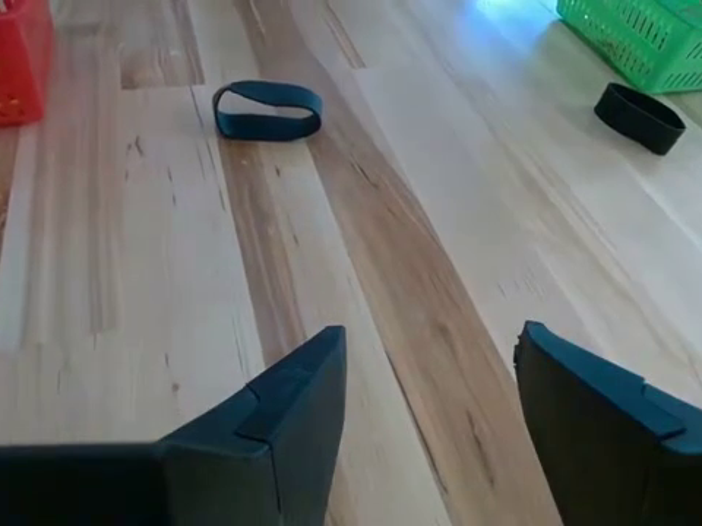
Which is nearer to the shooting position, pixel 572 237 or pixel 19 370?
pixel 19 370

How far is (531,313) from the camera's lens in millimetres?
196

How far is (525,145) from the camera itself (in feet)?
0.886

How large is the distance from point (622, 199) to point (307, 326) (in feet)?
0.611

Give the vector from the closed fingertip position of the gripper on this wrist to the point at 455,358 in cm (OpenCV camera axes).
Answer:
(2.1, 1.8, 7.3)

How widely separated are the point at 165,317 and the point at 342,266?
0.234ft

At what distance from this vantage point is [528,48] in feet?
1.135

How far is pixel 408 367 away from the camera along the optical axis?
0.177m

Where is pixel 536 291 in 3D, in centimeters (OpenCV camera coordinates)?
(8.2, 1.3, 20.3)

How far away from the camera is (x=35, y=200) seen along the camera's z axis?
0.699ft

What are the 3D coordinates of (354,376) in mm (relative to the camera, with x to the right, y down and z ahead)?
(2, 41, 173)

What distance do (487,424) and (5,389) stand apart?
0.161m

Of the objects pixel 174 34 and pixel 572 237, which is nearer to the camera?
pixel 572 237

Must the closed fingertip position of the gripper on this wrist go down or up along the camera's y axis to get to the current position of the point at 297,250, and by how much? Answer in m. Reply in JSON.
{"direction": "up", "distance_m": 0.024}

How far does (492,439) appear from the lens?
16.2 centimetres

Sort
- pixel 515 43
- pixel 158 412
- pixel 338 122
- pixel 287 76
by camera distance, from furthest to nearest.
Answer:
pixel 515 43
pixel 287 76
pixel 338 122
pixel 158 412

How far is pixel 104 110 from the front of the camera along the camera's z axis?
10.06 inches

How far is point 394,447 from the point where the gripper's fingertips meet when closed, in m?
0.066

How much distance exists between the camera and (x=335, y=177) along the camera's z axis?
239 mm

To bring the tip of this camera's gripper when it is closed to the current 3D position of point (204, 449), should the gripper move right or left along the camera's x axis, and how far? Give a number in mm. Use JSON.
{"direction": "left", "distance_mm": 33}

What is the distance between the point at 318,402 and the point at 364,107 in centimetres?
23.1

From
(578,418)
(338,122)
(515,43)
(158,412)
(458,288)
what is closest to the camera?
(578,418)

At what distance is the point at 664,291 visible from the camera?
0.209 metres

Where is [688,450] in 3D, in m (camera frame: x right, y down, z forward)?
(0.039, 0.022, 0.052)

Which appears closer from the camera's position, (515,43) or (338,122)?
(338,122)

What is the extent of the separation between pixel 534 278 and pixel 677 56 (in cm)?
20.7

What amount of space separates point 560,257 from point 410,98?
5.41 inches
